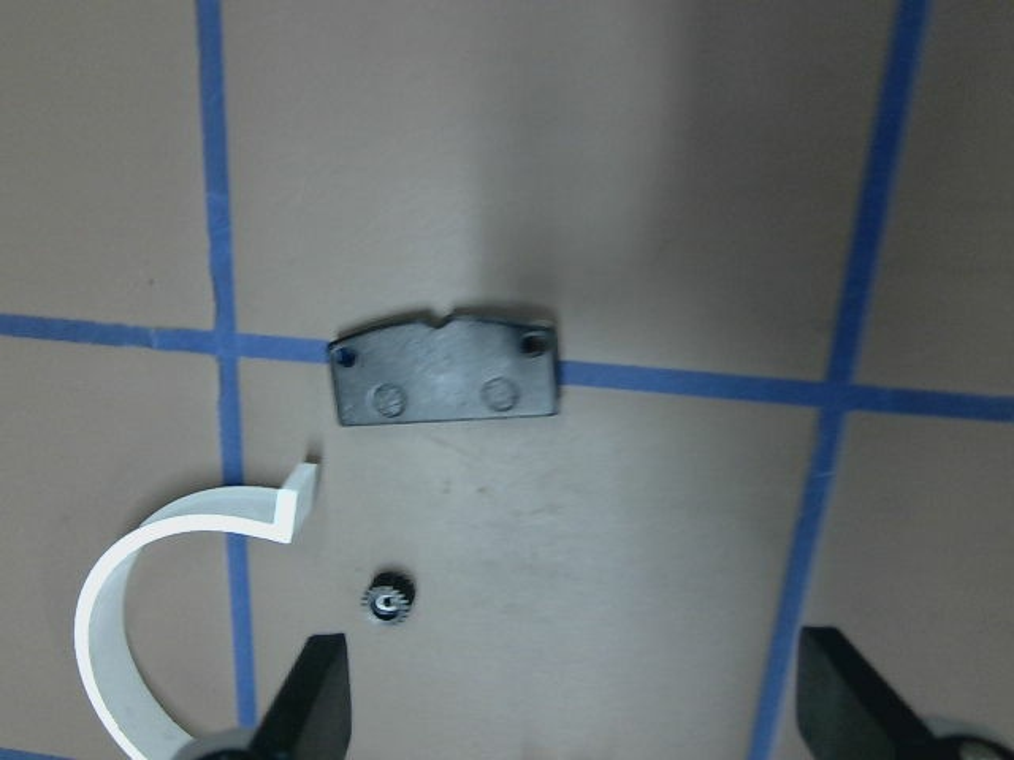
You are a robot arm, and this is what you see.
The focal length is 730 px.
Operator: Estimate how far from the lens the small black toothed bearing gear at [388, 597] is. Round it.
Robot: 13 inches
